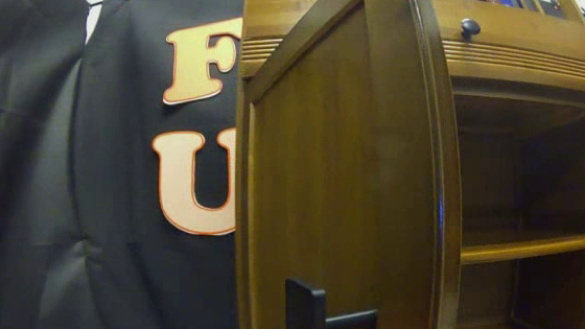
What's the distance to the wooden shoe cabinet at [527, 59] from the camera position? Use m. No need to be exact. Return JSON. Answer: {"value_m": 0.35}
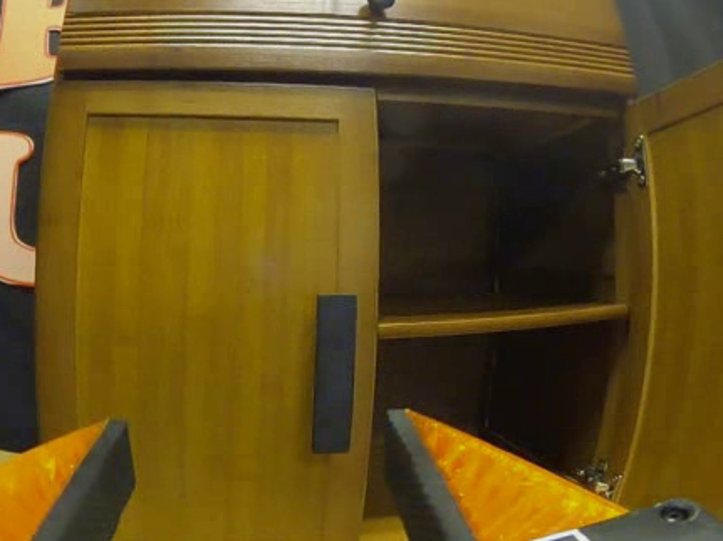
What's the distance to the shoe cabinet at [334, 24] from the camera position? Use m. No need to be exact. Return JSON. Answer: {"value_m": 0.41}
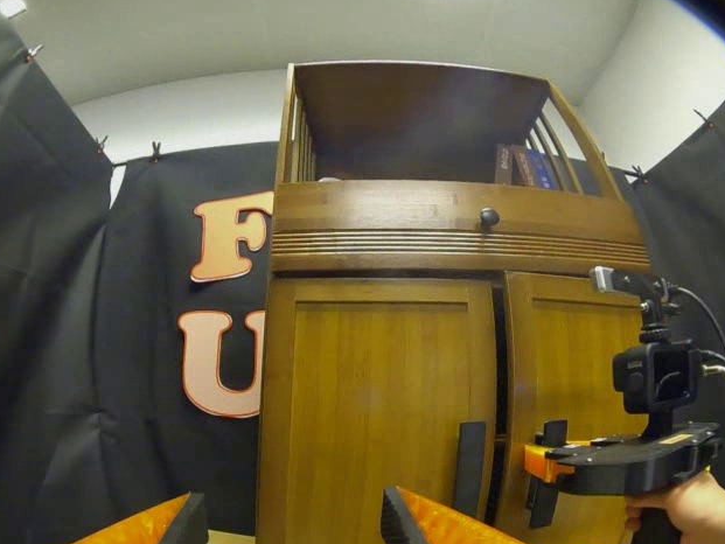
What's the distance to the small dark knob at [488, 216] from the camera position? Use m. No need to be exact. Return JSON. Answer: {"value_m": 0.46}
